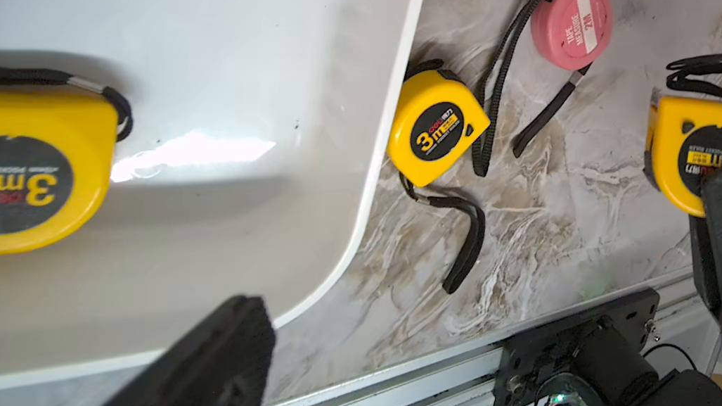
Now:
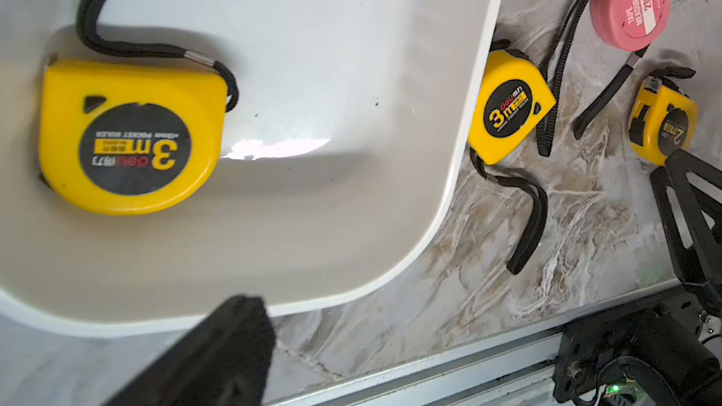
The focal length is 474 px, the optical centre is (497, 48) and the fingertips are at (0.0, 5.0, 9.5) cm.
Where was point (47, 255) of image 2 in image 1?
out of view
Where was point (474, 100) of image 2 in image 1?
[391, 121]
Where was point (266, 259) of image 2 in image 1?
[171, 294]
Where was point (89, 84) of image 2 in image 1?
out of view
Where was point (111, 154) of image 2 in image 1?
out of view
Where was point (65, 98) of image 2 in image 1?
out of view
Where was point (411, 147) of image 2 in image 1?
[330, 169]
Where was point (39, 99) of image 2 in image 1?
out of view
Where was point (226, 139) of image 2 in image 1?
[119, 168]
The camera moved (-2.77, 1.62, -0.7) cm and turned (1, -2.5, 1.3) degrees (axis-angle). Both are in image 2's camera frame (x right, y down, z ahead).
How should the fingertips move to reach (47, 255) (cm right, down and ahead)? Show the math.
Same point in image 1: out of view, so can't triangulate
Estimated depth ≈ 16.9 cm
Right of the camera ≈ -16.1 cm
Down from the camera ≈ 6.9 cm
From the fingertips = (right, down, depth) - fingertips = (-16.1, 6.9, 16.9) - (0.0, 5.0, 9.5) = (-16.1, 1.9, 7.4) cm
If I closed now, would that point be between the fingertips? no
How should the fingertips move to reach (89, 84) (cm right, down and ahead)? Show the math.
Same point in image 1: out of view, so can't triangulate
Estimated depth ≈ 17.3 cm
Right of the camera = (x - centre x) · depth / focal length = (89 - 497) · 17.3 / 474 = -14.9 cm
Down from the camera = (y - centre y) · depth / focal length = (84 - 48) · 17.3 / 474 = 1.3 cm
From the fingertips = (right, down, depth) - fingertips = (-14.9, 1.3, 17.3) - (0.0, 5.0, 9.5) = (-14.9, -3.7, 7.8) cm
If I closed now, would that point be between the fingertips? no
